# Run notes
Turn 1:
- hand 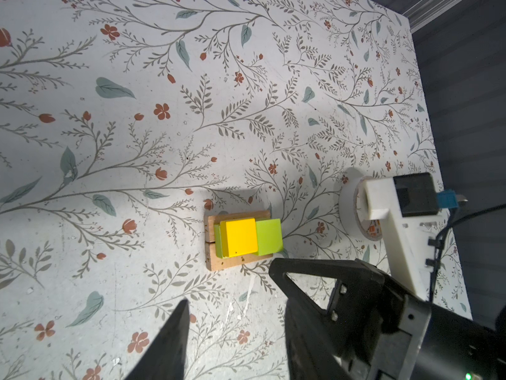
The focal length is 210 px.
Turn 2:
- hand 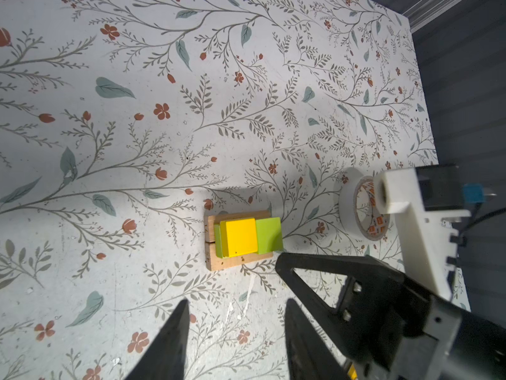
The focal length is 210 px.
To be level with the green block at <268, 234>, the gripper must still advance 10 cm.
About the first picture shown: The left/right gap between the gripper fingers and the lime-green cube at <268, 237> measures 3 cm to the right.
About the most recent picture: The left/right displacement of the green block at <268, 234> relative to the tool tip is 3 cm to the right.
